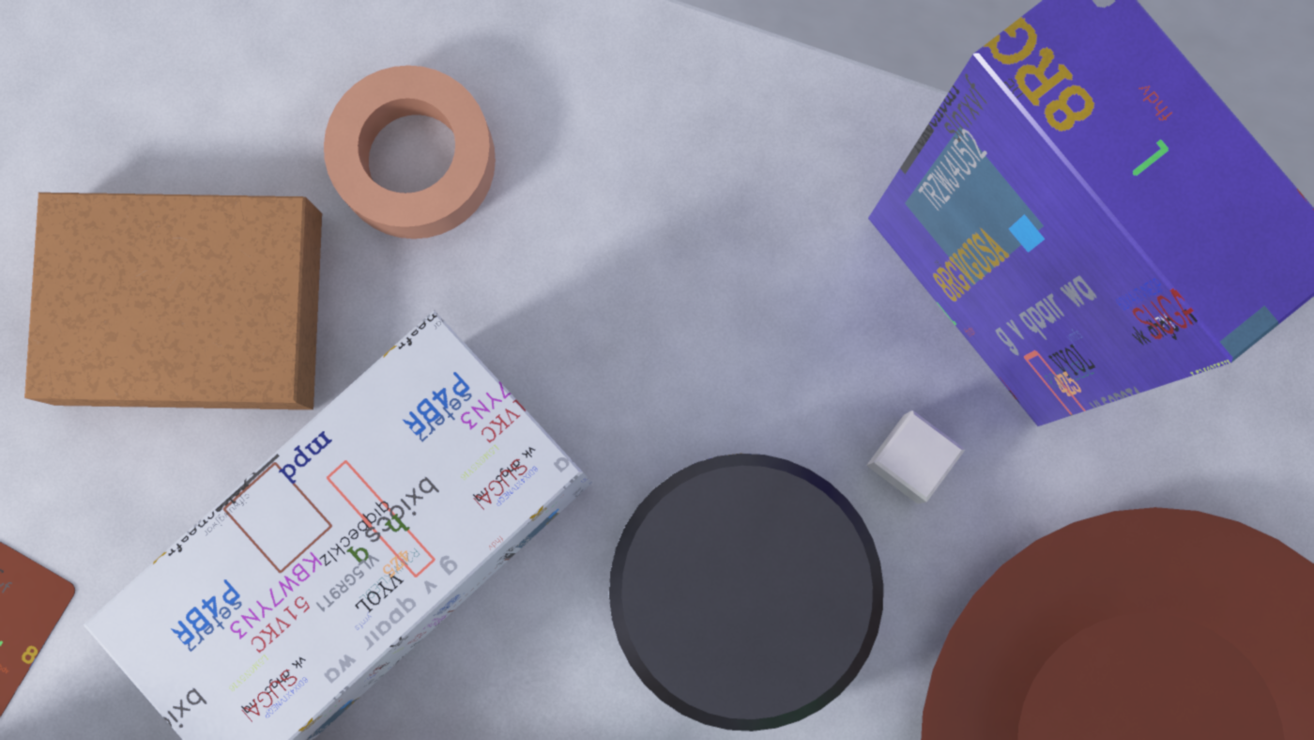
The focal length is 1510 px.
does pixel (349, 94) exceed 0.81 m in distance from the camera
No
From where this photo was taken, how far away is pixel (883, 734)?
0.49 m
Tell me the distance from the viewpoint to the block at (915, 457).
0.48 m
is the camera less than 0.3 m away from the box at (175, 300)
No
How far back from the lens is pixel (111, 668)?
0.49 m
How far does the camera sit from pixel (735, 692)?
0.46 m
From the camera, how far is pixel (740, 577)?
0.46 m
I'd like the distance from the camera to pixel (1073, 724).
0.49 m
